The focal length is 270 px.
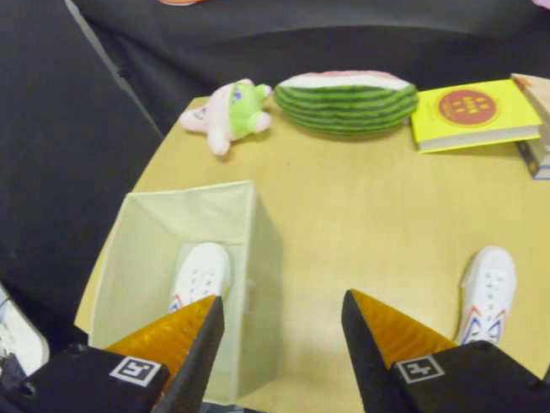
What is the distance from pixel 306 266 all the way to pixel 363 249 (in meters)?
0.091

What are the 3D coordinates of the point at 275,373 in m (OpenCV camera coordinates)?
(0.001, 0.270, 0.310)

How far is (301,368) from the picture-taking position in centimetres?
30.6

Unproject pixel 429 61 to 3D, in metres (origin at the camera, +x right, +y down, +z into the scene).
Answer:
(0.420, -0.442, 0.540)

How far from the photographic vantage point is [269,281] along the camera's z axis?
0.326m

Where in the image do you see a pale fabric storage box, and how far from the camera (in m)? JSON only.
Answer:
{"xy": [236, 221], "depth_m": 0.370}

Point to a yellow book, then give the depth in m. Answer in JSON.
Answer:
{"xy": [471, 112], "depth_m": 0.382}

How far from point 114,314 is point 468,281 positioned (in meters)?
0.473

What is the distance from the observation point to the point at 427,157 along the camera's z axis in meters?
0.448

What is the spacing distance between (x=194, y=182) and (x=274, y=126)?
24.4 cm

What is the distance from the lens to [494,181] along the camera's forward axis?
1.215ft

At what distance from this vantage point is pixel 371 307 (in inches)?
4.86

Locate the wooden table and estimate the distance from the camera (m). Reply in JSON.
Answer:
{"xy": [387, 211], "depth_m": 0.413}

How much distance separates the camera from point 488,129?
0.346 metres

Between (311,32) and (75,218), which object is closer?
(311,32)

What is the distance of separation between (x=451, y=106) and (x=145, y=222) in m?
0.601

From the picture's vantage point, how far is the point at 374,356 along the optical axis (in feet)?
0.282

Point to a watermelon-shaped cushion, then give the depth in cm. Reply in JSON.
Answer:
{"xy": [345, 100], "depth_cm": 43.3}

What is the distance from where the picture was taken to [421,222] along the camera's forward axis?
1.255 ft

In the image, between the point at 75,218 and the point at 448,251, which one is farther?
the point at 75,218

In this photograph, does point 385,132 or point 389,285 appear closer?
point 389,285
